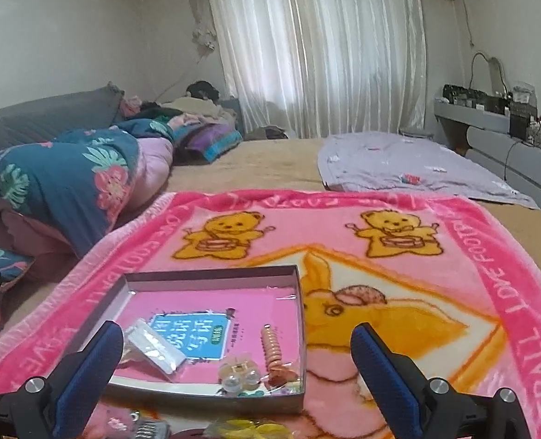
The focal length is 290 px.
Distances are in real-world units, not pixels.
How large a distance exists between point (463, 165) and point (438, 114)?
186.1 cm

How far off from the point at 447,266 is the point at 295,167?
29.72 inches

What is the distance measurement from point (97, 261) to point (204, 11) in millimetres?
2862

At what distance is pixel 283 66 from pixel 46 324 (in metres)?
2.710

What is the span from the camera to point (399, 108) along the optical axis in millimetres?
2456

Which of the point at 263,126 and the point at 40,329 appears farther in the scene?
the point at 263,126

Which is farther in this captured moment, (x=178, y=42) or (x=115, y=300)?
(x=178, y=42)

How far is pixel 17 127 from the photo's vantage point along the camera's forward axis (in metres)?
1.001

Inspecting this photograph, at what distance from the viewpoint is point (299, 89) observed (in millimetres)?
2510

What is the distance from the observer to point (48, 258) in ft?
1.772

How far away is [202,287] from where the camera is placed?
1.463ft

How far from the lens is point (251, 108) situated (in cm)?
267.0

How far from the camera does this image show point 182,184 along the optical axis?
1.072 metres

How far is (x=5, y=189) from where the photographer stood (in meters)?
0.409

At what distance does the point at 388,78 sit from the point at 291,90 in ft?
3.197

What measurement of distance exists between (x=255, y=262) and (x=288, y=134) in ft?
7.678

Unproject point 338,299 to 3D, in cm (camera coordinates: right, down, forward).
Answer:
(10.4, 11.7, 40.5)

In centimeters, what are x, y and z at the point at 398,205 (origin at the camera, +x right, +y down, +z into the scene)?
(33.1, -4.1, 68.0)

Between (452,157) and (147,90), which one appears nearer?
(452,157)

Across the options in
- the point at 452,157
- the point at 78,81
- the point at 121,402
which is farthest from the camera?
the point at 78,81

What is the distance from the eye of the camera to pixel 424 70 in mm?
2232

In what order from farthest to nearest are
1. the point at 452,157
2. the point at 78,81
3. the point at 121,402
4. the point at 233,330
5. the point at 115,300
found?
1. the point at 78,81
2. the point at 452,157
3. the point at 115,300
4. the point at 233,330
5. the point at 121,402

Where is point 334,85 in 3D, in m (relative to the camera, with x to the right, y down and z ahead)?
(0.634, -1.271, 2.445)
